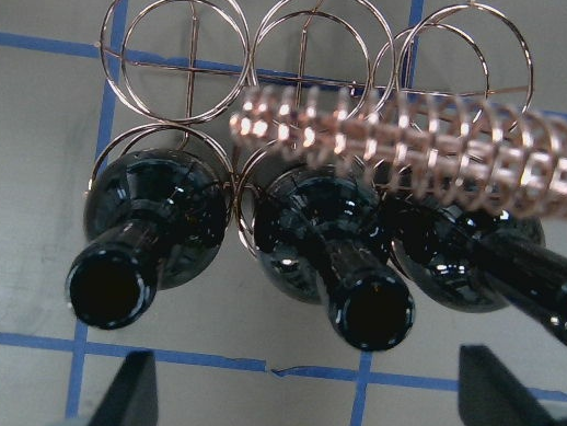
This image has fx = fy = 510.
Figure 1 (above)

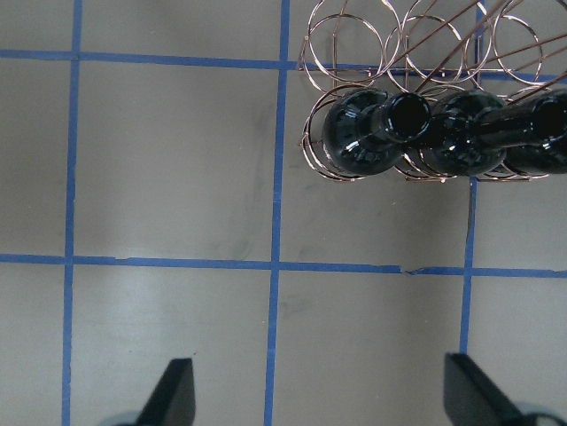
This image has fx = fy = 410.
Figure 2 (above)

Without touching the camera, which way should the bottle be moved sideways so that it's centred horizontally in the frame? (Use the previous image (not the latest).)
right
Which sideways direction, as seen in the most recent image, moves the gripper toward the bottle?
right
